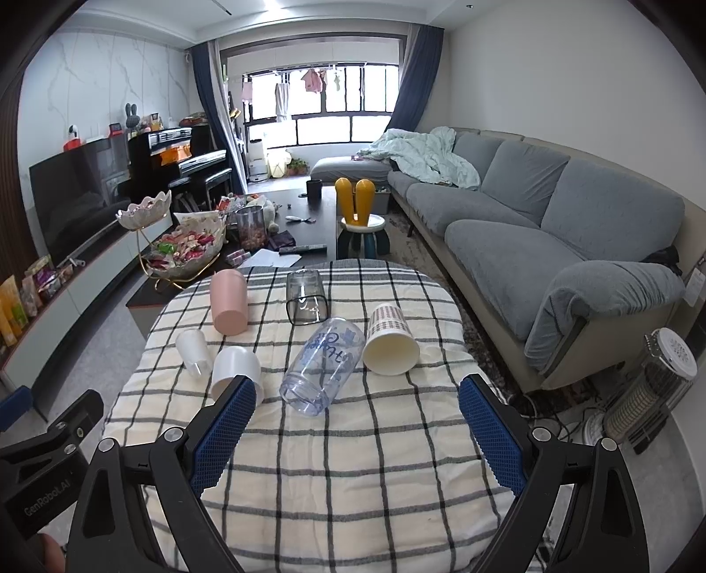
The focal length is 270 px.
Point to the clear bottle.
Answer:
[324,366]

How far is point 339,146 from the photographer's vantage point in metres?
4.151

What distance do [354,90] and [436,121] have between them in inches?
73.41

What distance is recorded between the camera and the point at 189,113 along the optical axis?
2.384m

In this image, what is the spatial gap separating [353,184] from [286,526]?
255.2cm

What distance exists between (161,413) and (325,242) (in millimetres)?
749

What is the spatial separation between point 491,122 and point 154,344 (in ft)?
9.390

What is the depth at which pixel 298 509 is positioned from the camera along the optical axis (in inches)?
8.52

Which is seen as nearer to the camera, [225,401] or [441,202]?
[225,401]

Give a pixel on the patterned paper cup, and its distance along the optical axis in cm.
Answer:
[391,344], 34.1 cm

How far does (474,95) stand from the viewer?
6.662 feet

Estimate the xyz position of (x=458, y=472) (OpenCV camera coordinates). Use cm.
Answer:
(11.3, 18.9, 24.5)

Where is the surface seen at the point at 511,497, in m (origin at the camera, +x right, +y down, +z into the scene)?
(0.172, 0.217, 0.209)

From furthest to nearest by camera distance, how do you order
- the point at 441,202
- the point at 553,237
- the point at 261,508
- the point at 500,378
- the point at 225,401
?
1. the point at 441,202
2. the point at 553,237
3. the point at 500,378
4. the point at 261,508
5. the point at 225,401

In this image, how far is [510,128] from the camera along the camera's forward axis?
5.498 ft

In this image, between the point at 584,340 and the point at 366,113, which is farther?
the point at 366,113

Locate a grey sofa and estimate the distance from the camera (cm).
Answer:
(508, 247), 88.6 cm

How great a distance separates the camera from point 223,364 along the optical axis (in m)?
0.299

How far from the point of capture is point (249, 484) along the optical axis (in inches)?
9.20

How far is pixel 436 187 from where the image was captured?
1.543 m
